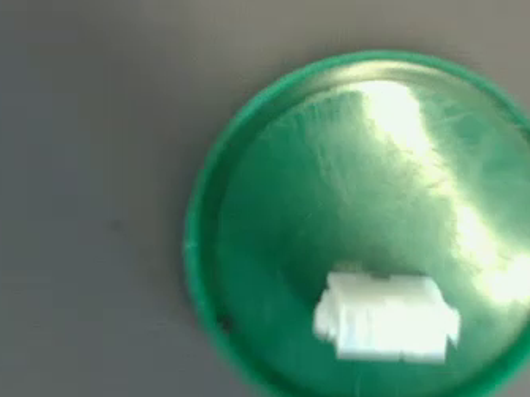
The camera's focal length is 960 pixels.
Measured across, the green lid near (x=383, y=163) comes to 9 cm.
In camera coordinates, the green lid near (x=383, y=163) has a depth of 21 cm.
